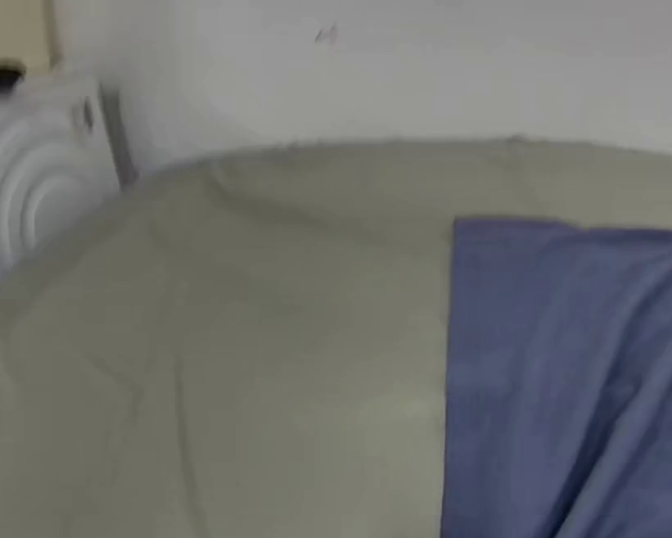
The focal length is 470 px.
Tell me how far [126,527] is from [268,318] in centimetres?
19.7

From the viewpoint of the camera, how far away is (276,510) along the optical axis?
0.214m

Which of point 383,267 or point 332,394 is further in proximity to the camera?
point 383,267

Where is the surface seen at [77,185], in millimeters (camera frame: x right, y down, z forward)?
(-642, -243, 1077)

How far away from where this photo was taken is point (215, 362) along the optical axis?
1.111 feet

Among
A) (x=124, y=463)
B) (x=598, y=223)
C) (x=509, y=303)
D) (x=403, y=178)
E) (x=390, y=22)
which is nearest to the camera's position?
(x=124, y=463)

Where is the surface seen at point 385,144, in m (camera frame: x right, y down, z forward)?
(0.093, -0.261, 0.963)

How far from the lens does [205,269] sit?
489mm

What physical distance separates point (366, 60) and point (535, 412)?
3.460 feet

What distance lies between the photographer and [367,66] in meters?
1.110

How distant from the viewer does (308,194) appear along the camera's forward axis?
66.3 centimetres

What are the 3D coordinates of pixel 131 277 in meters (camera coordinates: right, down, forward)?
(-0.236, -0.003, 0.519)

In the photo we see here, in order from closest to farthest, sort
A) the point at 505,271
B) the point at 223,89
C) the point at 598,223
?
the point at 505,271 → the point at 598,223 → the point at 223,89

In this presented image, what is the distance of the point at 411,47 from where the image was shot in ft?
3.496

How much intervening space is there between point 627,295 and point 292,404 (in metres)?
0.276

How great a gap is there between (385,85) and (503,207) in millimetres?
699

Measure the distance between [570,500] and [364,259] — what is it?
0.300m

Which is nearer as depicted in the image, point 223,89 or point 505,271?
point 505,271

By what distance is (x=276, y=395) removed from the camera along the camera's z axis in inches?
11.57

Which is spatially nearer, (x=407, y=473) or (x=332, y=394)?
(x=407, y=473)

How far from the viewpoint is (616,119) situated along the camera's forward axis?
0.998 m

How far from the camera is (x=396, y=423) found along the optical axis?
0.252 m

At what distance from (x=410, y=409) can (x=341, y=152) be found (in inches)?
28.84
